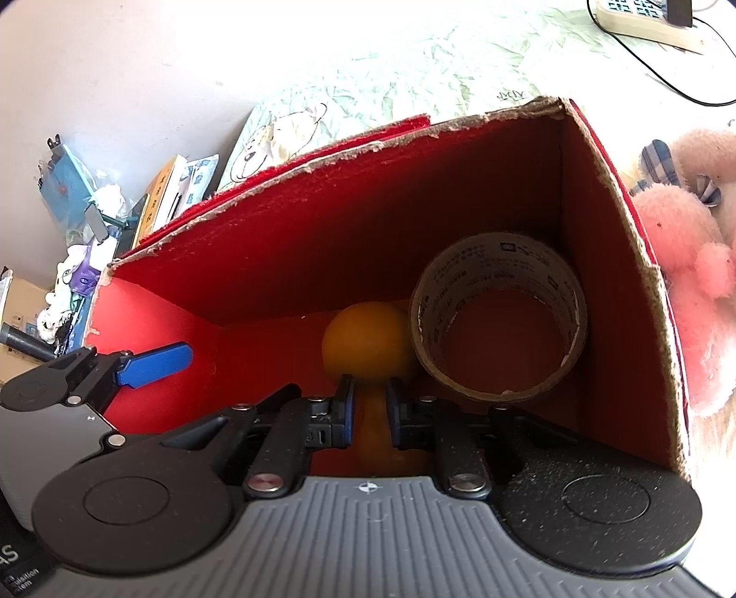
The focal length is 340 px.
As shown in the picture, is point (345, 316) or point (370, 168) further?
point (345, 316)

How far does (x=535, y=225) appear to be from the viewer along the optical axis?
0.491 ft

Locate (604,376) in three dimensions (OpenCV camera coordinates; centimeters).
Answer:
(8.8, 2.9, 10.4)

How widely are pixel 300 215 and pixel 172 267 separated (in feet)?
0.351

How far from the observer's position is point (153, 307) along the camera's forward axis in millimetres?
234

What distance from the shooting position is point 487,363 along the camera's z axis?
0.189 metres

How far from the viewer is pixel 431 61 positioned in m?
0.352

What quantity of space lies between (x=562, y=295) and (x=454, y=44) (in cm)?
38.8

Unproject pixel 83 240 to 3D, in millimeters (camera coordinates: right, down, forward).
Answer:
(-704, -143, 616)

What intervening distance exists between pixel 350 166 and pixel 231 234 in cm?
7.8

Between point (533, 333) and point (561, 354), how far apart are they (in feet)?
0.070

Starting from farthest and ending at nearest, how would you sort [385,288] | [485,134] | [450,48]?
[450,48], [385,288], [485,134]

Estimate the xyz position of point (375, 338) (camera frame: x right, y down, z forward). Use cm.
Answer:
(0.3, 1.9, 16.4)

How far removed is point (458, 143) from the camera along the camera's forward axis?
11.2 cm

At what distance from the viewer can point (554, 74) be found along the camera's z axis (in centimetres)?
26.0

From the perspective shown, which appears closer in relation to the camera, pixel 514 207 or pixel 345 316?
pixel 514 207

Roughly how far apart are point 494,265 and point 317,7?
0.472 m

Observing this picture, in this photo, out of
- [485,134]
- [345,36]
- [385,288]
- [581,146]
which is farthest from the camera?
[345,36]

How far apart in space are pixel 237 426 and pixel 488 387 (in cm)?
14.7

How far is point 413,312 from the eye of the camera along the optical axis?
6.20 inches

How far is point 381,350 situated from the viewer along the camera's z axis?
16.1cm

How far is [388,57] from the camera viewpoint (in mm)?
400

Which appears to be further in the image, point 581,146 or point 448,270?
point 448,270
